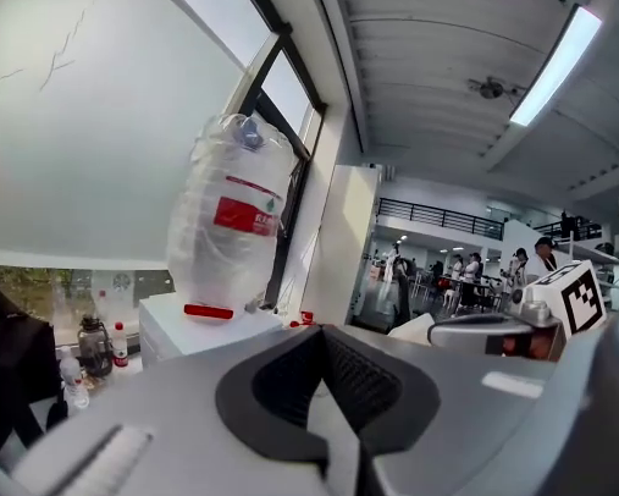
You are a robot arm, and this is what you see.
Is the camera closer to the surface at (238, 113) than to the surface at (340, 279)?
=> Yes
Measure how far the surface at (275, 124) and the surface at (479, 351) are from each other.
=> Approx. 1.49m
Distance of the surface at (329, 148) from the lens?
=> Approx. 1.66m
What's the depth of the surface at (275, 124) in this frame?
=> Approx. 1.16m
I need to know which of the surface at (436, 199) and the surface at (408, 78) is farther from the camera.
=> The surface at (436, 199)
Looking at this photo, what's the depth of the surface at (479, 351)?
=> Approx. 0.12m
